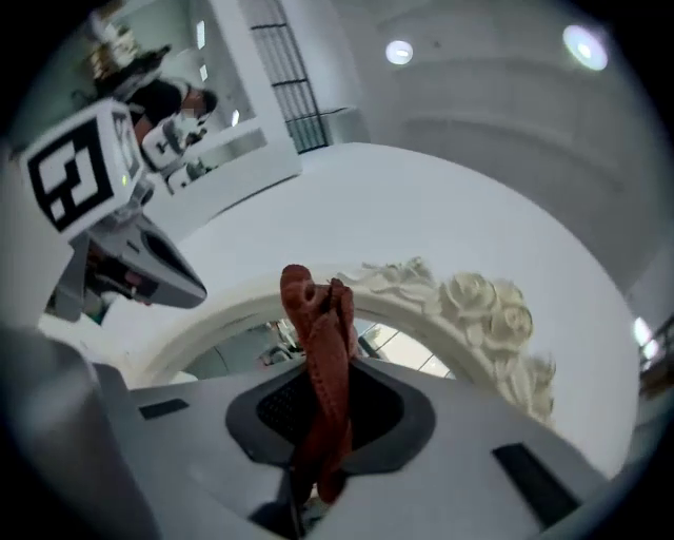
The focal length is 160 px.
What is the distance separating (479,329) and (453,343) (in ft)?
0.089

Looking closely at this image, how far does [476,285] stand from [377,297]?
100 millimetres

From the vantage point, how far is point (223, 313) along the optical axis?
20.4 centimetres

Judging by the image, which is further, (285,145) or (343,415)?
(285,145)

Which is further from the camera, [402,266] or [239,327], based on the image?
[239,327]

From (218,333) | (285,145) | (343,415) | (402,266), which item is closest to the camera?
(343,415)

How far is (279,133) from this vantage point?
2081mm

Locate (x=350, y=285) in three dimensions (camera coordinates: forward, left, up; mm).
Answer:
(187, -15, -16)

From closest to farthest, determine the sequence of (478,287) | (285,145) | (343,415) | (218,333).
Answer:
(343,415), (478,287), (218,333), (285,145)

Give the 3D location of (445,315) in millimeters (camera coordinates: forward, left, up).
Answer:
(132, -103, -42)

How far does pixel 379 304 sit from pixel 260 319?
179 mm

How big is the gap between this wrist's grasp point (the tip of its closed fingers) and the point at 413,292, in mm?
102

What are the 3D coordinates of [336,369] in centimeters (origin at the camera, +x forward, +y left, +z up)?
(7.5, 0.0, -5.0)

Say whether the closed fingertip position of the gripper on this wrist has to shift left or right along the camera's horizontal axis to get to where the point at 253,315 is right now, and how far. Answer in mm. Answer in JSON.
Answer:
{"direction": "left", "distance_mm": 121}

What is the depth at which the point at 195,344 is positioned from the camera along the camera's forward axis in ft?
0.660

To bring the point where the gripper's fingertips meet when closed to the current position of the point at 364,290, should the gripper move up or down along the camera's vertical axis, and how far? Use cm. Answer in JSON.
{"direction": "up", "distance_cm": 3.2}

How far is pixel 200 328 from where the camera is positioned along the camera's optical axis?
0.198 metres

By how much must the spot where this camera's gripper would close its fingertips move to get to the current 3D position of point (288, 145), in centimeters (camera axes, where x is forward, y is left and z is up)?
(72.0, 30.4, 85.5)

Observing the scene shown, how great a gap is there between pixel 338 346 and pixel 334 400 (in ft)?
0.095

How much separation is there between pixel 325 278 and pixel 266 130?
3143 mm

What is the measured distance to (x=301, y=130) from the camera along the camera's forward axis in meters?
2.785

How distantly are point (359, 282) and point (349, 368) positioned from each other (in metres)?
0.113

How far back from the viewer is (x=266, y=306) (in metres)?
0.212

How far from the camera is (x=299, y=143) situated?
2.890m

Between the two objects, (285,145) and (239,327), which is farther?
(285,145)

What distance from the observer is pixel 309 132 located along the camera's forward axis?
2870 millimetres

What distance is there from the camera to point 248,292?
0.215 meters
